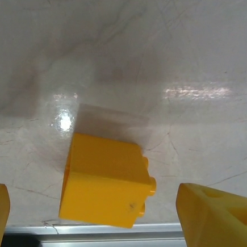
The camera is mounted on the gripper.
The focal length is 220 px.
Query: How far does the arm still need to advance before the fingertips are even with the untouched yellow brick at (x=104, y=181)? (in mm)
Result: 8 mm
